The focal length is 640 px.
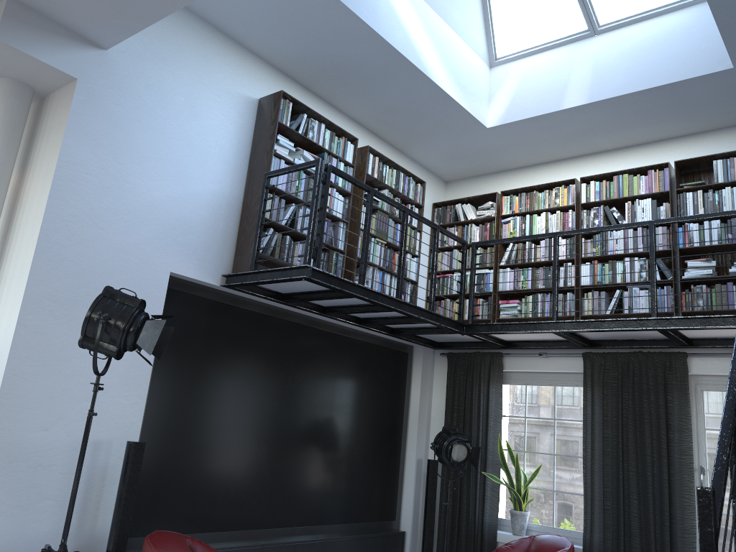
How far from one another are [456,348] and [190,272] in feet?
11.2

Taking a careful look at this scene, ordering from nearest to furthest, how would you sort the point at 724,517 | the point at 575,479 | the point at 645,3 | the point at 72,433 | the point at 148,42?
the point at 72,433, the point at 148,42, the point at 724,517, the point at 645,3, the point at 575,479

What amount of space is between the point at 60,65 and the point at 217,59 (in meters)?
1.37

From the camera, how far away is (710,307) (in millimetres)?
5470

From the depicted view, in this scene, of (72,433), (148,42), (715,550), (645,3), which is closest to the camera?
(715,550)

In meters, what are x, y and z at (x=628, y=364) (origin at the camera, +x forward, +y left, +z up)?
(5.93, -2.43, -1.07)

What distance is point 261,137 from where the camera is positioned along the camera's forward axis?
5423mm

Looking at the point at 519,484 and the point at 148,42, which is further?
the point at 519,484

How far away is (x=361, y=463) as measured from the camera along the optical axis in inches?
251

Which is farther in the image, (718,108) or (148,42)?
(718,108)

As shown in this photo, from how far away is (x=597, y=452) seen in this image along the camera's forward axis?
5.87 meters

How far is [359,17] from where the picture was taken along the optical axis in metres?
4.99

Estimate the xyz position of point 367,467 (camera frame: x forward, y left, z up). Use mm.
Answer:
(6430, 4, -2192)

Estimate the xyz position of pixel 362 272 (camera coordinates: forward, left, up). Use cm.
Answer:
(502, 4, -18)

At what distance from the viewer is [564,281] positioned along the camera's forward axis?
637cm

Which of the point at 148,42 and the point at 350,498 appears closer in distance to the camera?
the point at 148,42

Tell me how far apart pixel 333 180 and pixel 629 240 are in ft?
9.42

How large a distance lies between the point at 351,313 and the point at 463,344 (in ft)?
6.26

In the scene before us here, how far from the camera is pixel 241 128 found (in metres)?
5.41

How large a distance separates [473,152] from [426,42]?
66.9 inches

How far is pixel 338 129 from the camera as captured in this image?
600 centimetres

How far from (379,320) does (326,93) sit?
7.42 feet

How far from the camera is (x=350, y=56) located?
552 centimetres
